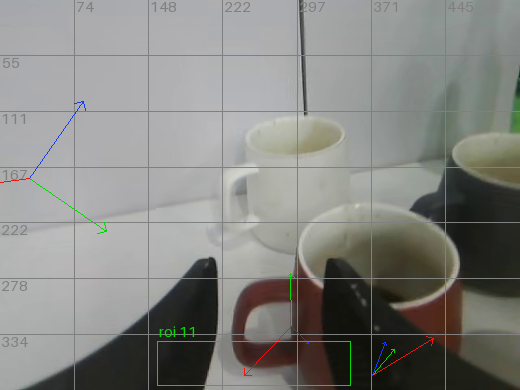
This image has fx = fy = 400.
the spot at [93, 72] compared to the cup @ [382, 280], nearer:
the cup @ [382, 280]
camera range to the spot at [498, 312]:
26 cm
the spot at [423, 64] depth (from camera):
39 cm
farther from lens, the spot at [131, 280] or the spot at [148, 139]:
the spot at [148, 139]
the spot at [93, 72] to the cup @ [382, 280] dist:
28 cm
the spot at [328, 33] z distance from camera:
36 cm
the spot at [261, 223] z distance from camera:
33 cm
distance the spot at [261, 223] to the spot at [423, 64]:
23 cm
